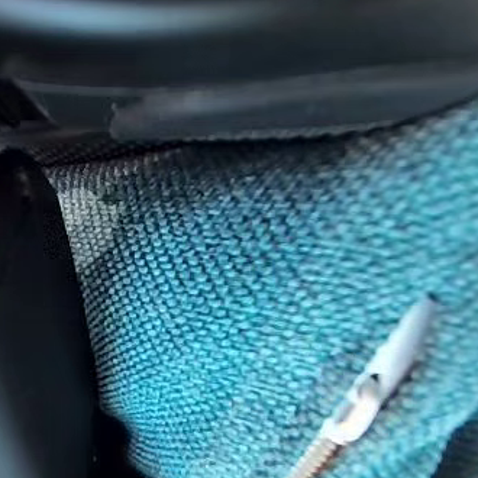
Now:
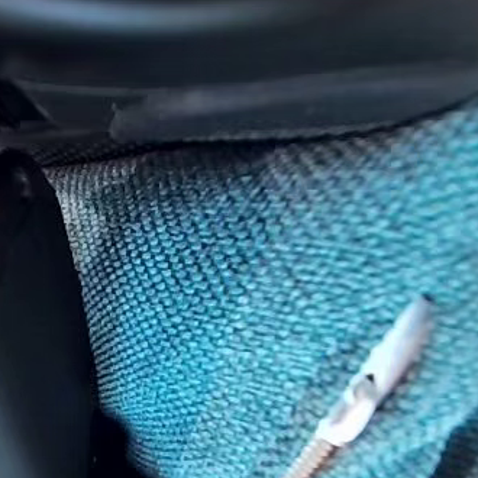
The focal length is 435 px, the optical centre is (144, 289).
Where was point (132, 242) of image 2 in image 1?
moved
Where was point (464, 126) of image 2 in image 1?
moved
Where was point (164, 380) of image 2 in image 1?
moved
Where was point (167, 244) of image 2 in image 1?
moved
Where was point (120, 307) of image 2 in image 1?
moved
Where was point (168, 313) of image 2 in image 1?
moved
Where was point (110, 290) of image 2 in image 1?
moved
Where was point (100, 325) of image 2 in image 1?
moved
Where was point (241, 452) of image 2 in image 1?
moved
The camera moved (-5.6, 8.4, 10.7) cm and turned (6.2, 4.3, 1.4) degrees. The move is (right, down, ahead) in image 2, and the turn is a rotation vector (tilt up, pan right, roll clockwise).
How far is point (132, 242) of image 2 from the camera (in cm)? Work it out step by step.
Match in image 1: it moved, so can't triangulate
Depth by eye ≈ 6.7 cm
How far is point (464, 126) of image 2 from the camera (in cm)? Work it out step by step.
Match in image 1: it moved, so can't triangulate
Depth by eye ≈ 5.1 cm
